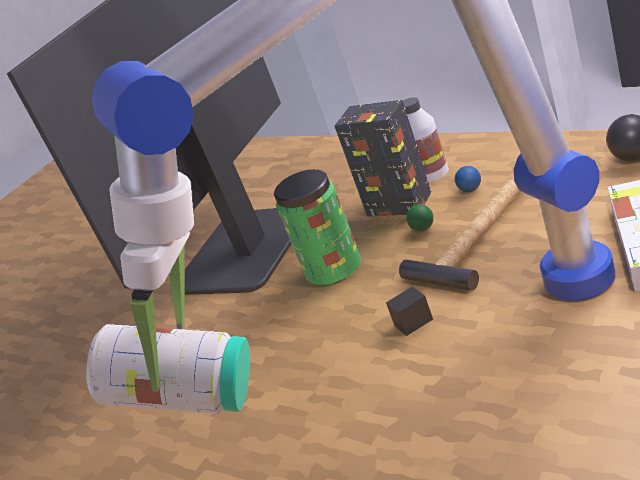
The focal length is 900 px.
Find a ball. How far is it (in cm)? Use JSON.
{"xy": [467, 178], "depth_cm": 134.0}
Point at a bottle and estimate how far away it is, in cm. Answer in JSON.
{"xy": [426, 140], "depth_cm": 139.4}
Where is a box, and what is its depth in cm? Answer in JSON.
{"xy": [383, 157], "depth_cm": 132.3}
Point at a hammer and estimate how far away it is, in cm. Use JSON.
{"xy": [461, 247], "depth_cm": 121.0}
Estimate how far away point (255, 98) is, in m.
1.493
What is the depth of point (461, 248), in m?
1.209
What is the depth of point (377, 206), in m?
1.384
